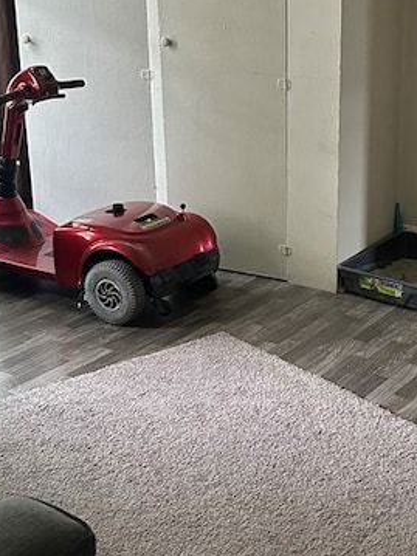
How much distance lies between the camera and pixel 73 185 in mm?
4934

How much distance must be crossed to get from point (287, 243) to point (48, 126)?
1356 millimetres

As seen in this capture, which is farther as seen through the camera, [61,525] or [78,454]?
[78,454]

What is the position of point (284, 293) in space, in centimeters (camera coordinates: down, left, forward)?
(7, -33, 432)

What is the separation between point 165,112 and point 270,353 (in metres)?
1.38

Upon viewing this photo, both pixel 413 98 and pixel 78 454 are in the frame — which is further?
pixel 413 98

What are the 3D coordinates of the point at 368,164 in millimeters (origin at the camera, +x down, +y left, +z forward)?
(-492, -694, 4345)

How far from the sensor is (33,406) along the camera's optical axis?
3.34 metres

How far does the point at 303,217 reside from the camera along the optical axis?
14.1 feet

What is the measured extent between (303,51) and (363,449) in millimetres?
1790

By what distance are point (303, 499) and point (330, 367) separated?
0.90 m

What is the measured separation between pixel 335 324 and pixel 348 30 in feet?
3.88

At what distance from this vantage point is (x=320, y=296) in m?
4.27

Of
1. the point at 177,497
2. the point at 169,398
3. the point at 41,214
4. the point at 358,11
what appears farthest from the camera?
the point at 41,214

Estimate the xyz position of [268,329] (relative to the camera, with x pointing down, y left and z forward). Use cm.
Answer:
(20, -24, 395)

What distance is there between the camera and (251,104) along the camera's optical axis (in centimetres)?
429

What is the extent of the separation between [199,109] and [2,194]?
37.0 inches

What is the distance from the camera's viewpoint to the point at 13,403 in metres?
3.37

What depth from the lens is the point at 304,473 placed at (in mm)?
2894

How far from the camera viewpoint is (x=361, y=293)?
13.9 feet

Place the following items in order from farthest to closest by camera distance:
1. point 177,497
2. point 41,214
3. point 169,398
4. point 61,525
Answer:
point 41,214 > point 169,398 > point 177,497 > point 61,525

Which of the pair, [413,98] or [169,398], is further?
[413,98]

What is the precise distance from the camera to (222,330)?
395 cm
